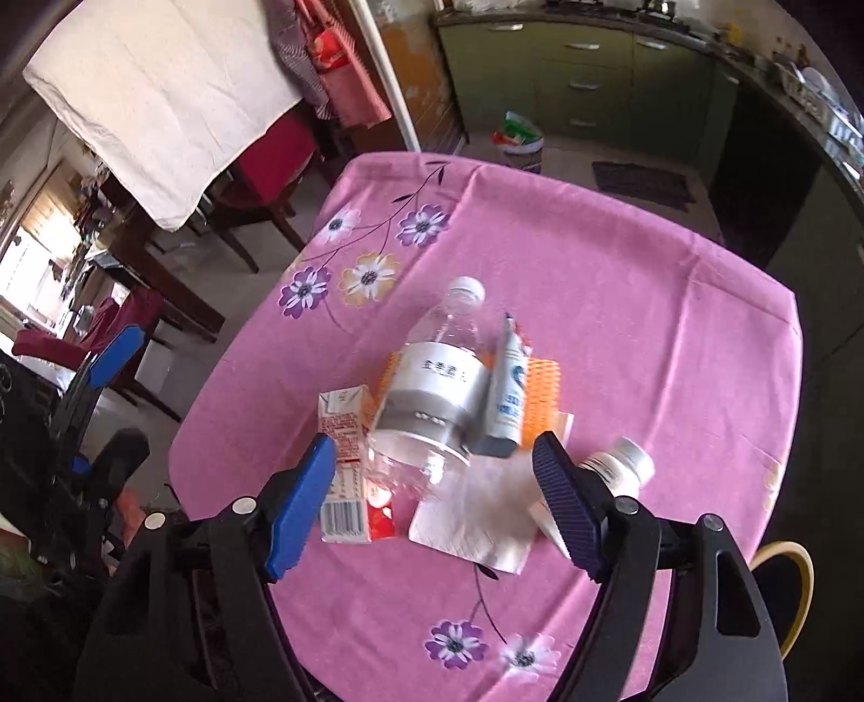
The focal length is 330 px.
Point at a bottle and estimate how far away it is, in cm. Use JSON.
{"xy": [436, 393], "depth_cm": 19.3}
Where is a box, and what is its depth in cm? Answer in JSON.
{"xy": [355, 510], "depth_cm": 20.1}
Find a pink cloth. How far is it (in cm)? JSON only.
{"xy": [676, 344], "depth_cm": 23.8}
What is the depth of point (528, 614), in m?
0.184
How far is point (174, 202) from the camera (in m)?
0.619
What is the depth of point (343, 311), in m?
0.343
